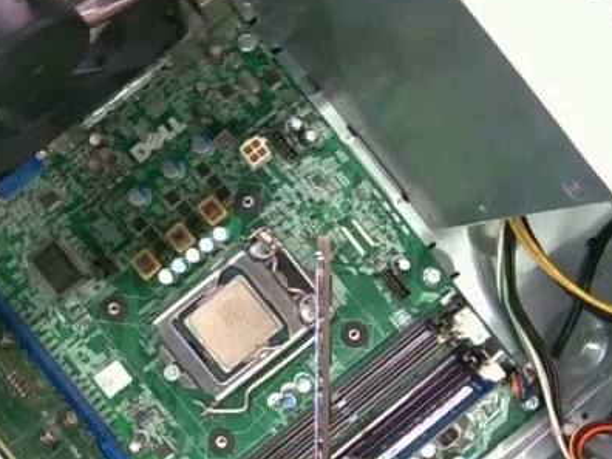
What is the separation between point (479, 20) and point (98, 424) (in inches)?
8.45

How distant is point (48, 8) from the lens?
0.160 metres

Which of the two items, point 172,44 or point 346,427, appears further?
point 346,427

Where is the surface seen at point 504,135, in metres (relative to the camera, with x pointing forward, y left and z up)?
(0.161, -0.051, 0.024)

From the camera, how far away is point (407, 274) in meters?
0.275

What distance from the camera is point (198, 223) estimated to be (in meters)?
0.269

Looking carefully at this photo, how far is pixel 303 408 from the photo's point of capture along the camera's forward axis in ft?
0.879

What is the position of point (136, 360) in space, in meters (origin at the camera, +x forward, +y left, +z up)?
(0.264, 0.074, -0.058)

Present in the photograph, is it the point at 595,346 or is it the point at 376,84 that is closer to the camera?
the point at 376,84

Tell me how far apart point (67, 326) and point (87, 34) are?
0.137 meters

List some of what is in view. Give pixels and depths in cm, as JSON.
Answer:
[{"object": "CPU socket", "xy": [237, 329], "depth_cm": 26.1}]

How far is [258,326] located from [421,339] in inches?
2.81

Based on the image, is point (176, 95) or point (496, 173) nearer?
point (496, 173)

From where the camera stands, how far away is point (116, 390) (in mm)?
262

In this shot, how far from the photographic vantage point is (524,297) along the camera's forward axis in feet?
0.945

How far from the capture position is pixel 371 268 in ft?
0.898

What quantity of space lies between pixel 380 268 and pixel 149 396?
11.7 centimetres

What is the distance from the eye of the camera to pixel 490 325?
283mm
